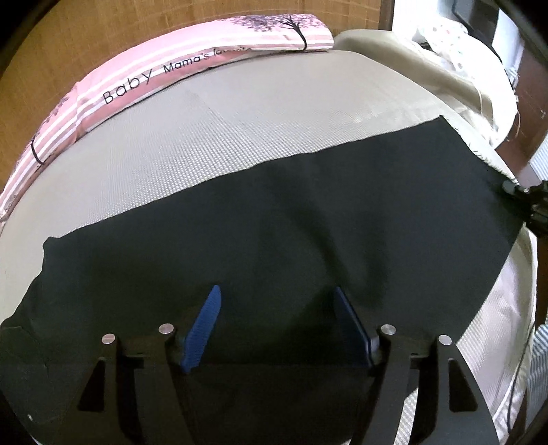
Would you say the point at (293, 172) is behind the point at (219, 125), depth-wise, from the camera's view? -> No.
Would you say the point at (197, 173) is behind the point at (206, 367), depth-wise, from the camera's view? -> Yes.
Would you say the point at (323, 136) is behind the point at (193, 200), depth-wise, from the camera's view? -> Yes.
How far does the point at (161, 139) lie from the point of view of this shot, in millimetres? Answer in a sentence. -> From where the picture was taken, the point at (161, 139) is about 202 mm away.
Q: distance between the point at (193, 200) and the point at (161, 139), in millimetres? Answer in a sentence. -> In the real scene, the point at (193, 200) and the point at (161, 139) are separated by 117 mm, point to point.
